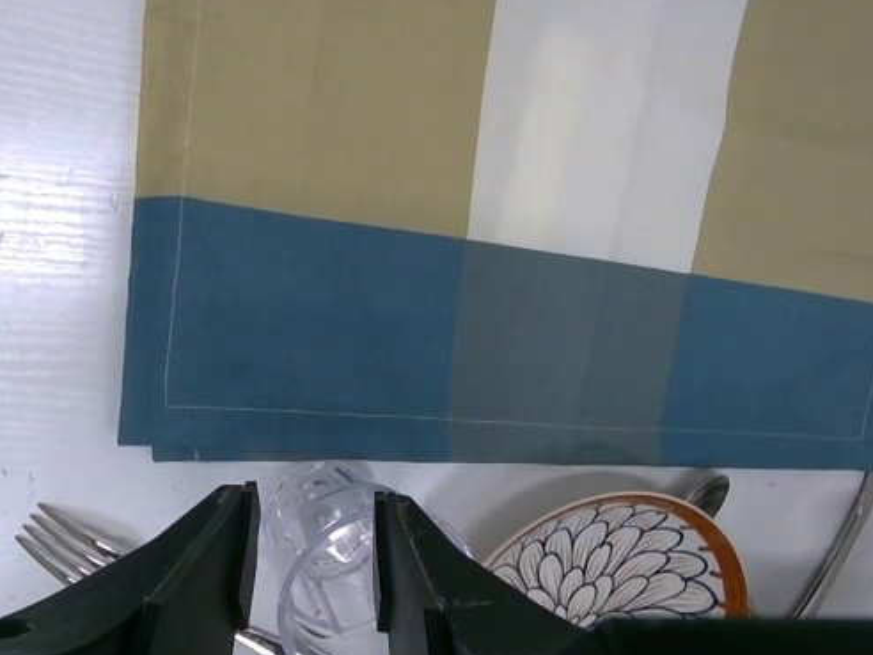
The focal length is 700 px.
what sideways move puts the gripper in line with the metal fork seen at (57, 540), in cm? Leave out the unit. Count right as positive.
-12.4
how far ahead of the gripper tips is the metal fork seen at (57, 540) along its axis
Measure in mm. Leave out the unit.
79
